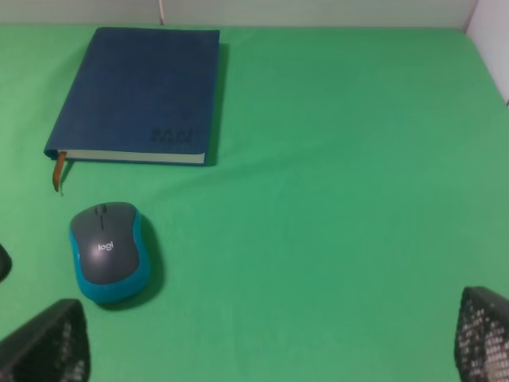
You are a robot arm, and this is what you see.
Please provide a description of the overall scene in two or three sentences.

The photo shows a green surface on which a closed dark blue book with a brown ribbon marker and a grey and teal computer mouse are resting on the left side. Most of the right side of the surface is empty. Dark, blurred gripper fingers are visible at the lower left and lower right edges.

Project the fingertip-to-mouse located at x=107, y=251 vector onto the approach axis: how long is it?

23.1 cm

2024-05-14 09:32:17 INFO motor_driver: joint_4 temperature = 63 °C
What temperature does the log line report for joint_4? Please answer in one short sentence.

The reported temperature for joint_4 is 63 °C.

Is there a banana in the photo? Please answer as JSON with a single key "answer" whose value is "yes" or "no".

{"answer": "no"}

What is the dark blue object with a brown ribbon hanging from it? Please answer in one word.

Book

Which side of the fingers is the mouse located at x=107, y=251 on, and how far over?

10.9 cm left

